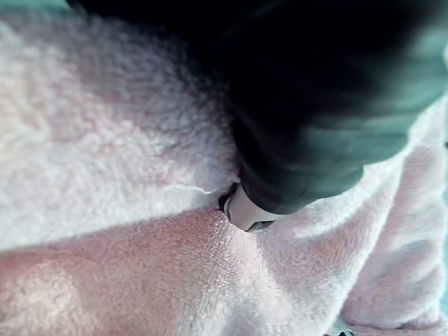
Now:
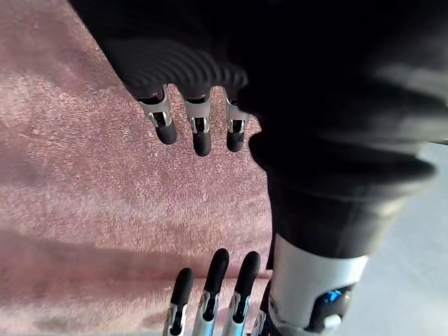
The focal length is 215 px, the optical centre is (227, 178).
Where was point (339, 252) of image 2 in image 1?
on the gripper
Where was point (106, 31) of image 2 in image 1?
on the gripper
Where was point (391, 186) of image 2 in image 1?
moved
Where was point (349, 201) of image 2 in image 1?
on the gripper
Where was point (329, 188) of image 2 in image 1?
on the gripper
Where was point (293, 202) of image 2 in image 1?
on the gripper
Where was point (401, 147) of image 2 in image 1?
moved
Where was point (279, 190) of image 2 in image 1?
on the gripper
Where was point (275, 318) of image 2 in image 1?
on the gripper
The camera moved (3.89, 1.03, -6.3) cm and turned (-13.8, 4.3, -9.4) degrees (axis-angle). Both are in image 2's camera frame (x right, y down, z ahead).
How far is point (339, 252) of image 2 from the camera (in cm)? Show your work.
In image 1: it moves with the camera, so can't triangulate
Estimated depth: about 6.4 cm
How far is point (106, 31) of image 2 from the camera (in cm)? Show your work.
In image 1: it moves with the camera, so can't triangulate
Estimated depth: about 6.4 cm
